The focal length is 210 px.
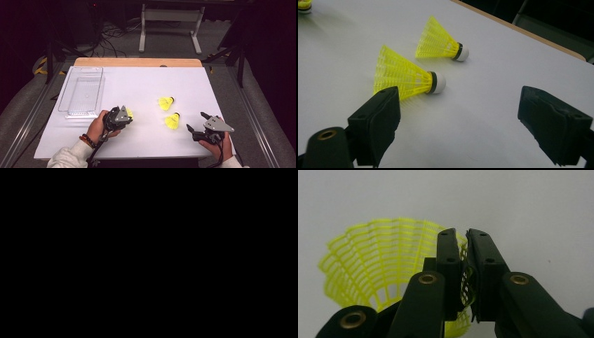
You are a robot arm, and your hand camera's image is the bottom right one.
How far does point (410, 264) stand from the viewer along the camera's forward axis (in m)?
0.154

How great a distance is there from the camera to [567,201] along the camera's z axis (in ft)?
0.487

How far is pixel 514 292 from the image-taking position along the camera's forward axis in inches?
2.77

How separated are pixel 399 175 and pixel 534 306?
165 millimetres

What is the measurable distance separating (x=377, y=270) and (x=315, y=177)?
0.432ft

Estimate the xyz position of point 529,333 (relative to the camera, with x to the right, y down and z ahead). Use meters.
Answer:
(0.023, 0.022, 0.057)

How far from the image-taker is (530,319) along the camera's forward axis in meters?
0.058

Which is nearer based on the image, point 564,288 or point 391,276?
point 564,288

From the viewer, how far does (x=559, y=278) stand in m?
0.132

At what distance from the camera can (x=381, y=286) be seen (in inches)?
5.92

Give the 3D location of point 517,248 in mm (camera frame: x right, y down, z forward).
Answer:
(49, -3, 143)

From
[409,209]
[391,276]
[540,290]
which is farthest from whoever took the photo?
[409,209]

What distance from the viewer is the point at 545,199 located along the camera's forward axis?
15.2 cm

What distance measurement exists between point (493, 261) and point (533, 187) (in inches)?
4.02

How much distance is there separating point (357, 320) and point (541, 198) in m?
0.145

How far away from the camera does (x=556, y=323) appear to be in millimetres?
57

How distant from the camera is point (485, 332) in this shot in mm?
129

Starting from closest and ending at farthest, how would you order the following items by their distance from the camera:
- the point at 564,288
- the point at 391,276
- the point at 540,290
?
the point at 540,290 < the point at 564,288 < the point at 391,276

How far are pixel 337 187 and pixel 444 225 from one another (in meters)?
0.114

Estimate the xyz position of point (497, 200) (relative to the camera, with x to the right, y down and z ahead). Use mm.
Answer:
(39, -40, 159)

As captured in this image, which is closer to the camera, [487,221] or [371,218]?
[487,221]

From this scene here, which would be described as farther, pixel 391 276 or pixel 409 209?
pixel 409 209

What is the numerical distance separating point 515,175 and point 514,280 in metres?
0.116
